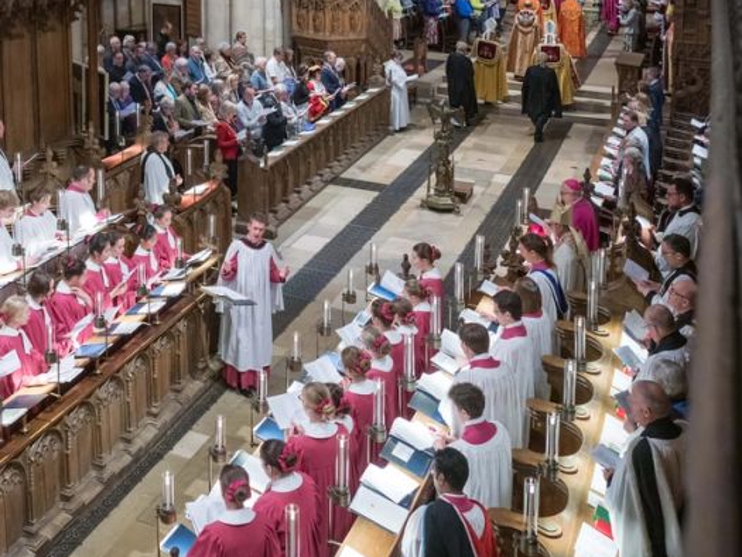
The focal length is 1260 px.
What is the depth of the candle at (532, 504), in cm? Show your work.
Endpoints: (531, 476), (531, 539)
Real size ≈ 31.6 cm
Size in the image = 539 − 476 = 63 px
Distance from the camera = focal length × real size ÷ size in the image = 1260 × 31.6 ÷ 63 = 632.0 cm
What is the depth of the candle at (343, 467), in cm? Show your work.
Endpoints: (344, 434), (344, 491)
Real size ≈ 34.4 cm
Size in the image = 491 − 434 = 57 px
Distance from the camera = focal length × real size ÷ size in the image = 1260 × 34.4 ÷ 57 = 760.4 cm
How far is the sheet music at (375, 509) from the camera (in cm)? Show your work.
Endpoints: (353, 497), (404, 523)
Real size ≈ 32.0 cm
Size in the image = √((404 − 353)² + (523 − 497)²) = 57 px
Distance from the camera = focal length × real size ÷ size in the image = 1260 × 32.0 ÷ 57 = 707.4 cm
